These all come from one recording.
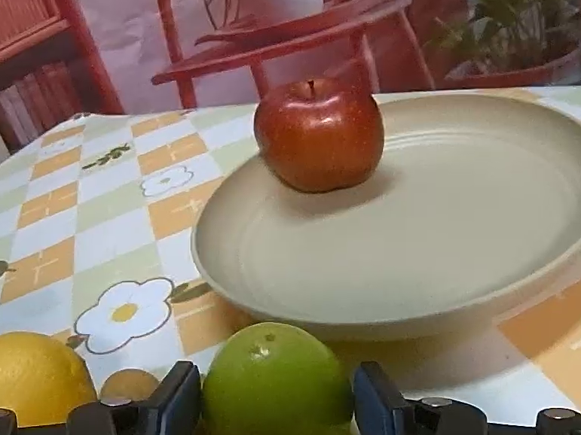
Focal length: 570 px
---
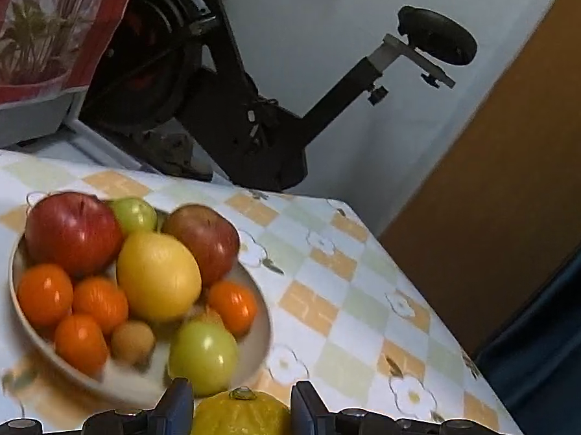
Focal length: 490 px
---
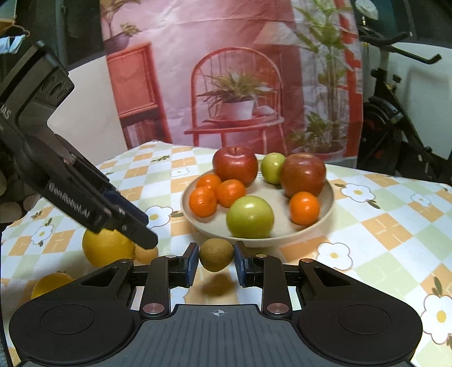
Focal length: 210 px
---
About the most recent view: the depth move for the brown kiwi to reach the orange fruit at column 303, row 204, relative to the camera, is farther
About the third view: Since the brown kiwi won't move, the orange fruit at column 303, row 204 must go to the left in the image to meet it.
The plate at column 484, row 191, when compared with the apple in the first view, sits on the right.
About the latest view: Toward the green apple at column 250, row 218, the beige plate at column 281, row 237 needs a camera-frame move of 2.7 cm to the left, 1.6 cm up and 1.2 cm forward.
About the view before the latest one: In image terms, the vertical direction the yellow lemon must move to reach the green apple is down.
